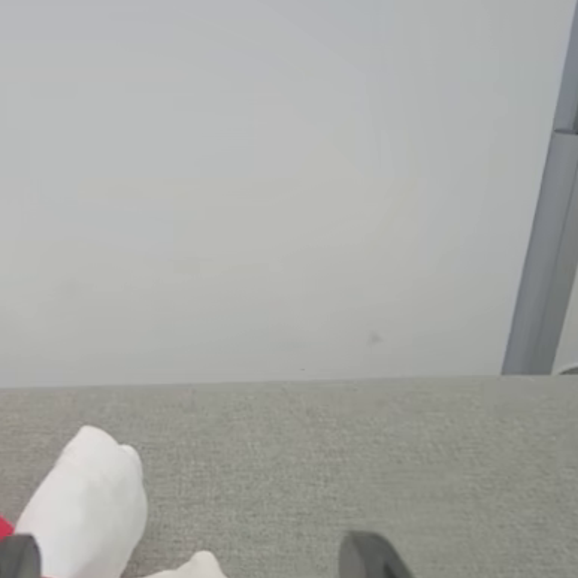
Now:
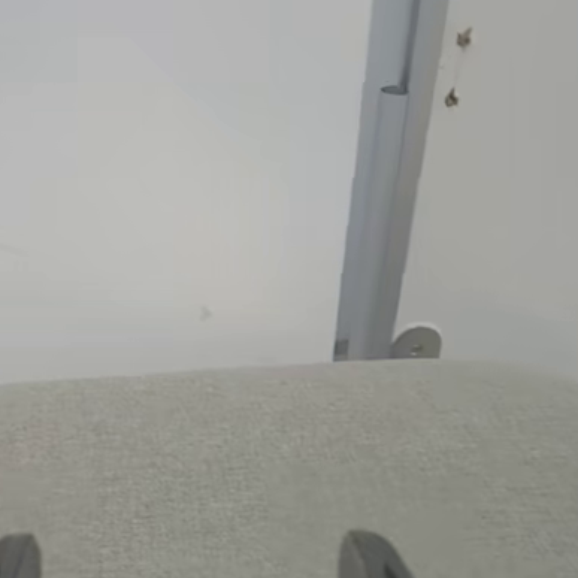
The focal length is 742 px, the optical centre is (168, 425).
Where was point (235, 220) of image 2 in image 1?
[411, 246]
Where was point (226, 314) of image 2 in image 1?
[393, 341]
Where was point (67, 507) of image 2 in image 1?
[300, 474]
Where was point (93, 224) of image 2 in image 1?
[273, 246]
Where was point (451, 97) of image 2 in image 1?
out of view
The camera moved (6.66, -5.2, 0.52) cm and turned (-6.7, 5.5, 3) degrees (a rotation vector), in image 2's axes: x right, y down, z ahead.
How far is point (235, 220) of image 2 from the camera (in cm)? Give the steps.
Match in image 1: (411, 246)
Lens distortion: small
Without the rotation = (411, 246) rotated by (6.7, -5.5, -3) degrees = (330, 146)
Shift in x = 330 - 235 = 95 px
Pixels from centre = 330 - 168 = 162 px
Depth = (focal length * move right - pixels from centre * move ahead) / shift = (742 * 6.66 - 162 * 0.52) / 95 = (4941.72 - 84.24) / 95 = 4857.48 / 95 = 51.1 cm
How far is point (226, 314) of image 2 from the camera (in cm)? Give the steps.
Match in image 1: (393, 341)
Lens distortion: small
Without the rotation = (393, 341) rotated by (6.7, -5.5, -3) degrees = (314, 245)
Shift in x = 314 - 226 = 88 px
Pixels from centre = 314 - 168 = 146 px
Depth = (focal length * move right - pixels from centre * move ahead) / shift = (742 * 6.66 - 146 * 0.52) / 88 = (4941.72 - 75.92) / 88 = 4865.8 / 88 = 55.3 cm
